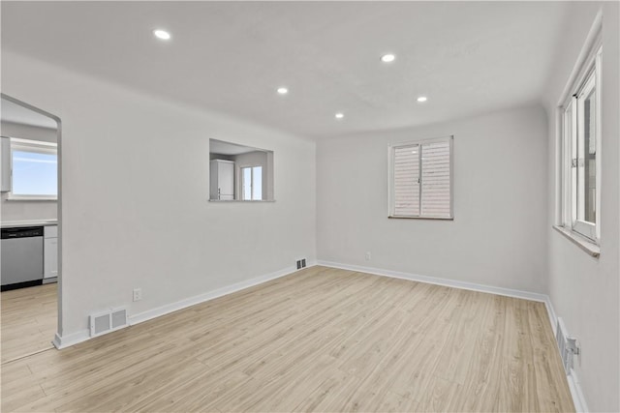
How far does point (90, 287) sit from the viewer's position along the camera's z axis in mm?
2746

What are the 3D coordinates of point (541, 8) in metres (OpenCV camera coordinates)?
(1.39, -1.20, 1.74)

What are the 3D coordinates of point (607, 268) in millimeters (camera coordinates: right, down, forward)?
(1353, 282, 1310)

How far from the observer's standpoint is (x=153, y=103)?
3.23m

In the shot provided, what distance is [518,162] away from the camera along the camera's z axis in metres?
3.78

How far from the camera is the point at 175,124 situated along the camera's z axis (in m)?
3.45

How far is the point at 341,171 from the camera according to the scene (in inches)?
214

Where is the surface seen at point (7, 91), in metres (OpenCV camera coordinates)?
(-2.32, -0.88, 2.21)

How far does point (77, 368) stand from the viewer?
2.22 metres

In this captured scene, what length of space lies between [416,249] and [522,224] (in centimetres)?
145

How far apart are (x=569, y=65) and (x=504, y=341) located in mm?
2345

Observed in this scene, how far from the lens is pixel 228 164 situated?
7.32 metres

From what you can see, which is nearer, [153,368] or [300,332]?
[153,368]

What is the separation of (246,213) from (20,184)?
3676mm

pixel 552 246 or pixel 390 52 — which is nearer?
pixel 390 52

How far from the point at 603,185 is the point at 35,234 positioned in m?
6.30

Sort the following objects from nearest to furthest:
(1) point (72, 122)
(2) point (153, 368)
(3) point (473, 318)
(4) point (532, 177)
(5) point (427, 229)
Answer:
(2) point (153, 368) < (1) point (72, 122) < (3) point (473, 318) < (4) point (532, 177) < (5) point (427, 229)

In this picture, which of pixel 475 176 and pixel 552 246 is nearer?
pixel 552 246

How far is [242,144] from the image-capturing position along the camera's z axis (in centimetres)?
429

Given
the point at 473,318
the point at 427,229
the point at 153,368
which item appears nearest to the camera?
the point at 153,368

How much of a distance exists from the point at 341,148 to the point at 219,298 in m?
3.34

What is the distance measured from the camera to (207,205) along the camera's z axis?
383 cm

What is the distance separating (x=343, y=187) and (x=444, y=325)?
9.89ft
